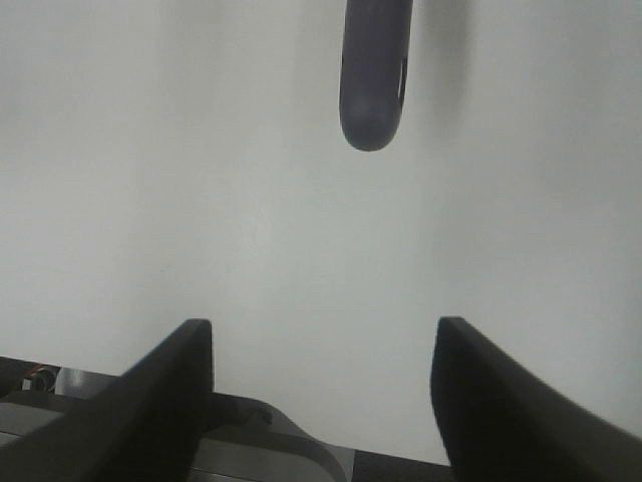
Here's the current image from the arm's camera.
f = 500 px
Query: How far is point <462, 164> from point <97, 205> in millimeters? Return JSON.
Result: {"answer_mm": 269}
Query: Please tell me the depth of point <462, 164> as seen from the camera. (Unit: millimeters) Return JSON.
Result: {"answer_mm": 338}
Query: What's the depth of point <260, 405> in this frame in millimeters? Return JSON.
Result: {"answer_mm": 376}
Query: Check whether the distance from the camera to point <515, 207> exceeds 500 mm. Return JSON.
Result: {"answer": false}
